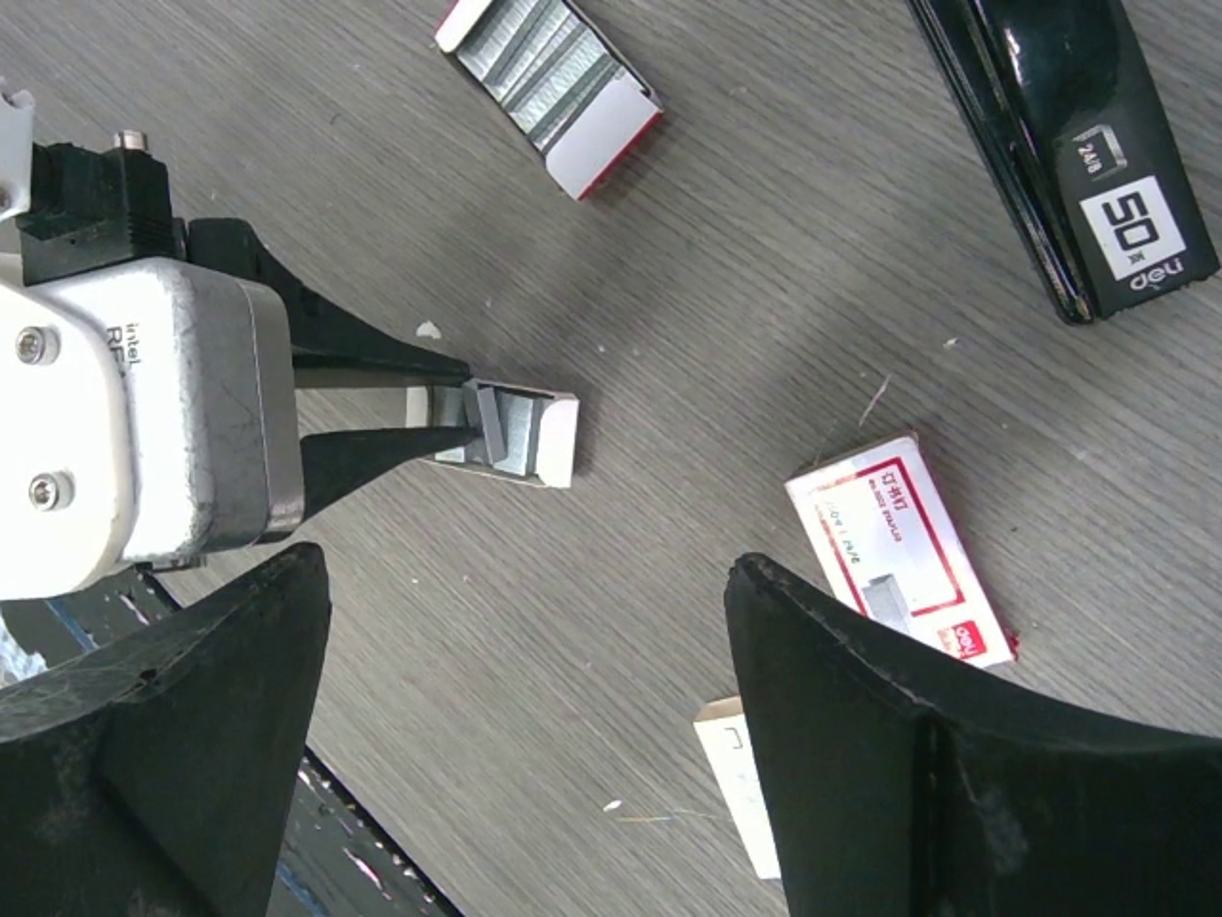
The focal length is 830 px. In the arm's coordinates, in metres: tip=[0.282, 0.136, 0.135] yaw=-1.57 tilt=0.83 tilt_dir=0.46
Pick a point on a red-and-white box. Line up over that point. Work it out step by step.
Red-and-white box: pixel (869, 505)
Spot straight below the gripper: (703, 472)
Offset right in the picture ≈ 0.051 m
Offset up in the picture ≈ -0.003 m
Picture right, in the arm's axes = (cos(yaw), sin(yaw)) = (cos(-1.57), sin(-1.57)) = (0.001, -1.000)
Picture up, in the arm's axes = (-sin(yaw), cos(yaw)) = (1.000, 0.001)
Move = offset right · picture right + offset up · picture up = 0.051 · (0.001, -1.000) + (-0.003) · (1.000, 0.001) = (-0.003, -0.051) m
Goal = tip + move = (0.282, 0.136) + (-0.003, -0.051) = (0.279, 0.085) m
Distance to move = √((-0.003)² + (-0.051)²) = 0.051 m
Lined up before moving (within 0.02 m)? 0.051 ≥ 0.02, so no
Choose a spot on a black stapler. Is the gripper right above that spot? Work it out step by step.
Black stapler: pixel (1043, 65)
Spot straight below the gripper: (703, 472)
Offset right in the picture ≈ 0.081 m
Offset up in the picture ≈ 0.096 m
Picture right, in the arm's axes = (cos(yaw), sin(yaw)) = (cos(-1.57), sin(-1.57)) = (0.001, -1.000)
Picture up, in the arm's axes = (-sin(yaw), cos(yaw)) = (1.000, 0.001)
Move = offset right · picture right + offset up · picture up = 0.081 · (0.001, -1.000) + 0.096 · (1.000, 0.001) = (0.096, -0.081) m
Goal = tip + move = (0.282, 0.136) + (0.096, -0.081) = (0.378, 0.055) m
Distance to move = √(0.096² + (-0.081)²) = 0.126 m
Lined up (within 0.02 m)? 0.126 ≥ 0.02, so no
